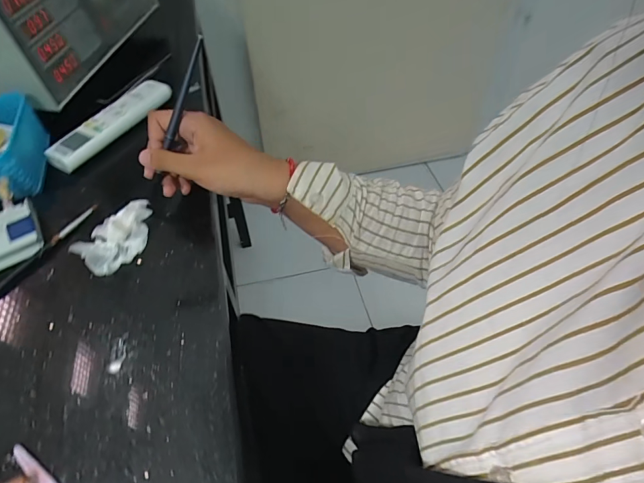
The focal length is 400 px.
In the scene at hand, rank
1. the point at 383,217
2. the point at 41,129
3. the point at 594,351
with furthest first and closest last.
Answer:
1. the point at 41,129
2. the point at 383,217
3. the point at 594,351

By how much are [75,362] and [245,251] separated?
1.018m

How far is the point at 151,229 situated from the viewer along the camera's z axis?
360mm

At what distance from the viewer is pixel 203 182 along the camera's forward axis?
1.091 ft

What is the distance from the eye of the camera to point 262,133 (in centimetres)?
134.4

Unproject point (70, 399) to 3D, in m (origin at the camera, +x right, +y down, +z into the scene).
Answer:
(-0.175, 0.110, 0.259)

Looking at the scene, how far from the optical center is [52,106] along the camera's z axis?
465mm

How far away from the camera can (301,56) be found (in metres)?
0.911

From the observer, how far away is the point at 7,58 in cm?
42.0

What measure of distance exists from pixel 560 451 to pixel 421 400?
0.309ft

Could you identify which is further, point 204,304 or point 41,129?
point 41,129

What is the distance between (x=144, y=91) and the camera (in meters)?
0.495

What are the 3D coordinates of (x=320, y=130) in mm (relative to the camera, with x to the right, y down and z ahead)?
(-7, -374, 1349)

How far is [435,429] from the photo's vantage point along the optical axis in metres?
0.261

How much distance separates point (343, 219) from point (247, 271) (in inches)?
36.40

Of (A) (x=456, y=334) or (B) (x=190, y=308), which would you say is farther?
(B) (x=190, y=308)

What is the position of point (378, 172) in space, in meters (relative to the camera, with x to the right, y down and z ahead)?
(0.210, -0.262, 1.551)

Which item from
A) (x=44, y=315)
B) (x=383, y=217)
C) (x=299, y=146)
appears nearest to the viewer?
(x=44, y=315)

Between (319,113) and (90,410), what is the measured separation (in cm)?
113.0

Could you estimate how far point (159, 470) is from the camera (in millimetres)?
235

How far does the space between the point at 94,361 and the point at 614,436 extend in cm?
30.4

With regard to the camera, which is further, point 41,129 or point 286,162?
point 41,129

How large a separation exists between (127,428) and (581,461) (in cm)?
24.9
